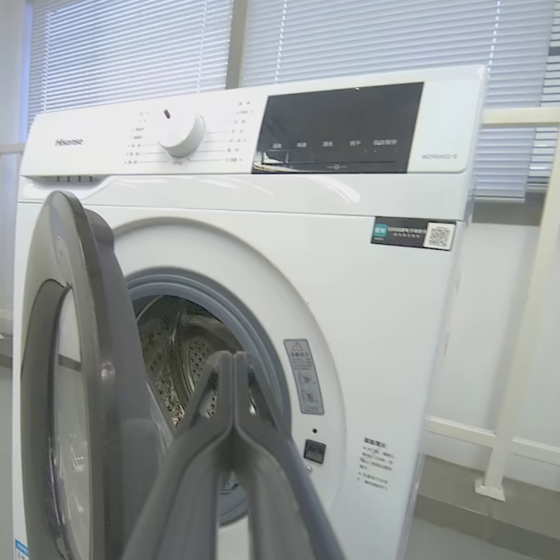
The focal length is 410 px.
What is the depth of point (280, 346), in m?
0.425
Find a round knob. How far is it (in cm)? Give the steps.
Position in the image: (184, 125)
Endpoints: (178, 156), (185, 113)
Span in the image = √((185 − 178)² + (156 − 113)²) = 44 px
Physical span ≈ 4.4 cm
Distance = focal length × physical span / span in the image = 410 × 4.4 / 44 = 41.0 cm
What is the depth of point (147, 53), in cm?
136.7
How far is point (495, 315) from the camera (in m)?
0.971
